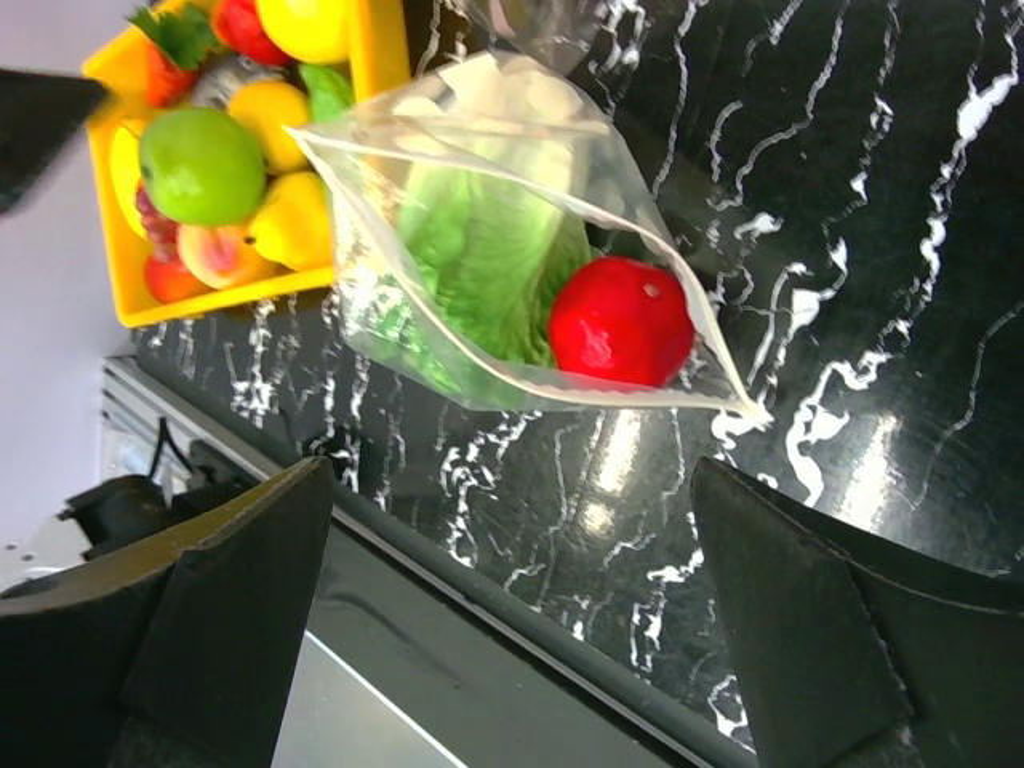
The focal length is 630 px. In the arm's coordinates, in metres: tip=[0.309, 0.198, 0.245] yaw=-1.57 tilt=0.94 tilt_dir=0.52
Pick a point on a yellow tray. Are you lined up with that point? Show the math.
Yellow tray: pixel (378, 63)
Going straight down, the gripper lands at: (754, 391)
Offset right in the picture ≈ -0.226 m
Offset up in the picture ≈ 0.208 m
Picture right, in the arm's axes = (cos(yaw), sin(yaw)) = (cos(-1.57), sin(-1.57)) = (0.001, -1.000)
Picture up, in the arm's axes = (-sin(yaw), cos(yaw)) = (1.000, 0.001)
Move = offset right × picture right + offset up × picture up = -0.226 × (0.001, -1.000) + 0.208 × (1.000, 0.001) = (0.208, 0.226) m
Goal = tip + move = (0.309, 0.198) + (0.208, 0.226) = (0.517, 0.424) m
Distance to move = √(0.208² + 0.226²) = 0.307 m
Lined up (within 0.02 m)? 0.307 ≥ 0.02, so no
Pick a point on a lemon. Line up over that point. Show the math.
Lemon: pixel (264, 108)
Going straight down, the gripper lands at: (754, 391)
Offset right in the picture ≈ -0.327 m
Offset up in the picture ≈ 0.196 m
Picture right, in the arm's axes = (cos(yaw), sin(yaw)) = (cos(-1.57), sin(-1.57)) = (0.001, -1.000)
Picture up, in the arm's axes = (-sin(yaw), cos(yaw)) = (1.000, 0.001)
Move = offset right × picture right + offset up × picture up = -0.327 × (0.001, -1.000) + 0.196 × (1.000, 0.001) = (0.196, 0.327) m
Goal = tip + move = (0.309, 0.198) + (0.196, 0.327) = (0.505, 0.525) m
Distance to move = √(0.196² + 0.327²) = 0.381 m
Lined up to begin with (within 0.02 m)? 0.381 ≥ 0.02, so no
